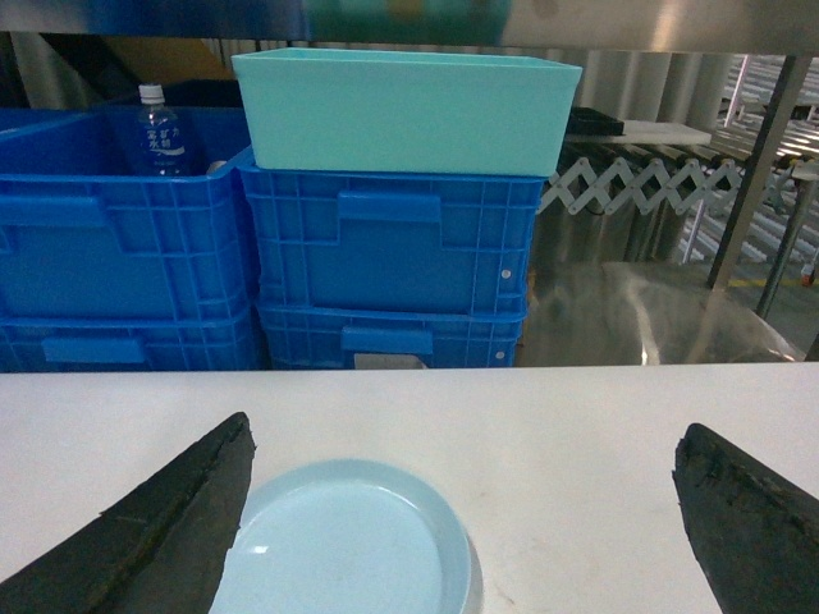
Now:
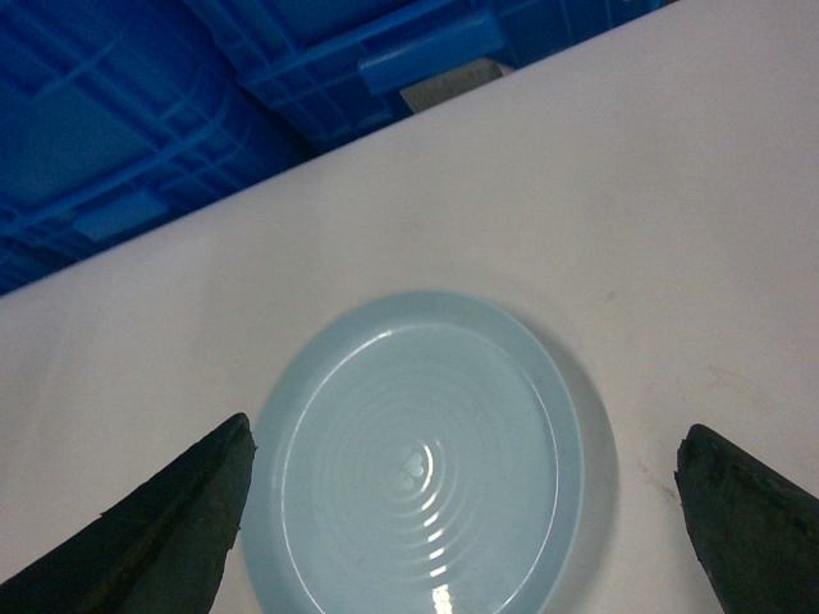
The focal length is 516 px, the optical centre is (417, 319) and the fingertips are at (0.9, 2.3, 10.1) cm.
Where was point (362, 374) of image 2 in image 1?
[305, 509]
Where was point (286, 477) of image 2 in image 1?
[231, 570]
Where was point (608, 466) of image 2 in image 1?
[477, 585]
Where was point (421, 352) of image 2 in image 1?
[354, 502]
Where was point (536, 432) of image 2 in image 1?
[434, 560]
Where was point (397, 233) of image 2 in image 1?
[344, 429]
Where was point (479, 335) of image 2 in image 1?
[398, 497]
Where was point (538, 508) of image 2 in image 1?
[430, 607]
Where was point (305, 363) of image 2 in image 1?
[262, 492]
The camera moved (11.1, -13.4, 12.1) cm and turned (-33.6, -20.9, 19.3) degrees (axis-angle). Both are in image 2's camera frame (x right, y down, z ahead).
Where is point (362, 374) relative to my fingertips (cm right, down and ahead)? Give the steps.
Match in image 1: (305, 509)
Lens distortion: small
With the camera's turn undone = (305, 509) rotated by (33.6, 20.9, -19.3) degrees = (513, 191)
Parallax in y = 191 - 374 = -183 px
Pixels from centre = 191 - 319 = -128 px
Depth = (focal length · move down - pixels from centre · move ahead) / parallax = (516 · (-13.4) - (-128) · 12.1) / (-183) = (-6914.4 - (-1548.8)) / (-183) = -5365.6 / (-183) = 29.3 cm
Right of the camera = (x - centre x) · depth / focal length = (362 - 417) · 29.3 / 516 = -3.1 cm
Down from the camera = (y - centre y) · depth / focal length = (374 - 319) · 29.3 / 516 = 3.1 cm
From the fingertips = (right, down, depth) - fingertips = (-3.1, 3.1, 29.3) - (0.9, 2.3, 10.1) = (-4.0, 0.8, 19.2) cm
Would the fingertips close on that exact spot? no
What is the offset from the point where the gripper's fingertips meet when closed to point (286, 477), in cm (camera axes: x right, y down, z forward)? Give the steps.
Match in image 1: (231, 570)
Lens distortion: small
With the camera's turn undone = (231, 570) rotated by (33.6, 20.9, -19.3) degrees = (469, 259)
Parallax in y = 259 - 477 = -218 px
Pixels from centre = 259 - 319 = -60 px
Depth = (focal length · move down - pixels from centre · move ahead) / parallax = (516 · (-13.4) - (-60) · 12.1) / (-218) = (-6914.4 - (-726)) / (-218) = -6188.4 / (-218) = 28.4 cm
Right of the camera = (x - centre x) · depth / focal length = (286 - 417) · 28.4 / 516 = -7.2 cm
Down from the camera = (y - centre y) · depth / focal length = (477 - 319) · 28.4 / 516 = 8.7 cm
From the fingertips = (right, down, depth) - fingertips = (-7.2, 8.7, 28.4) - (0.9, 2.3, 10.1) = (-8.1, 6.4, 18.3) cm
Would the fingertips close on that exact spot? no
